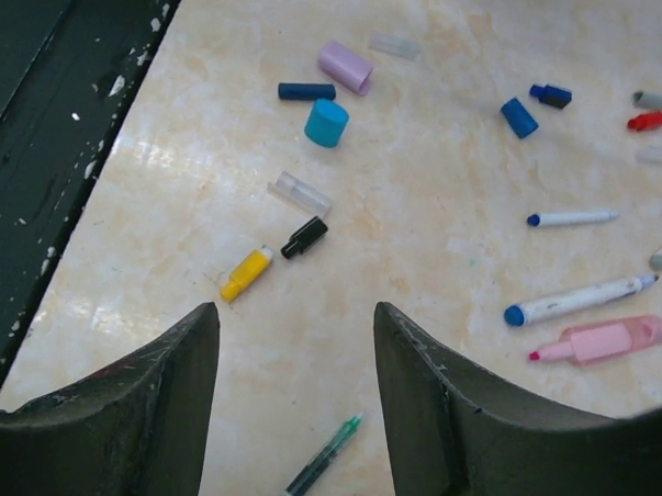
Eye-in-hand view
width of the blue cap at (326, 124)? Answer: 2.5 cm
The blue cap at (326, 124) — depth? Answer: 32.2 cm
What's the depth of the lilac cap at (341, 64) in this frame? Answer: 34.9 cm
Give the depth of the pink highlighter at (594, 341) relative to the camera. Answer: 32.5 cm
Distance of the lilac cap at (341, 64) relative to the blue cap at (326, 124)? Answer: 6.1 cm
